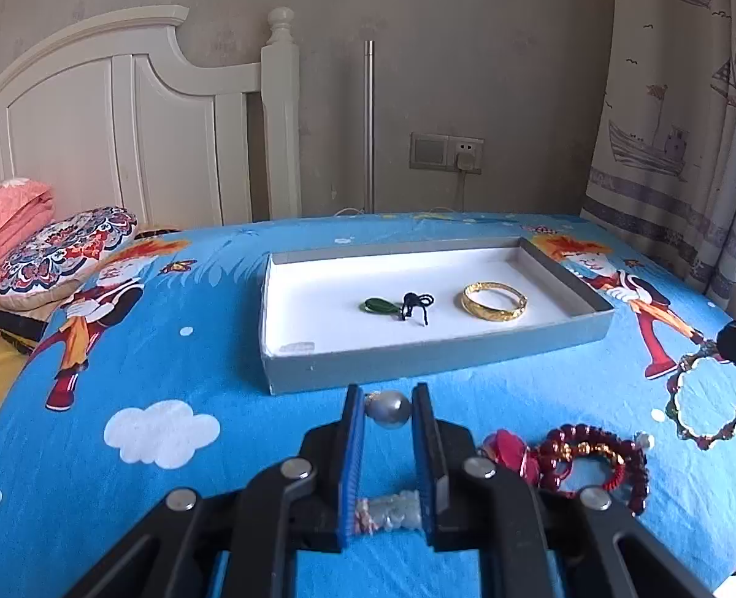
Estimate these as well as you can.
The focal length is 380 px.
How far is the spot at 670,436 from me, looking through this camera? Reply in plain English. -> 7.7 inches, roughly.
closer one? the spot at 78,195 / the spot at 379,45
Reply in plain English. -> The spot at 379,45 is in front.
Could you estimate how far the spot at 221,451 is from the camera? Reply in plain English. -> The camera is 8.1 inches from the spot at 221,451.
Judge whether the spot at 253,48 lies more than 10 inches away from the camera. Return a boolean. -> True
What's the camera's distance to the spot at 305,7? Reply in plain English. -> The depth is 27.1 inches.
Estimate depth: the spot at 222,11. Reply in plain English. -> Approximately 27.0 inches.
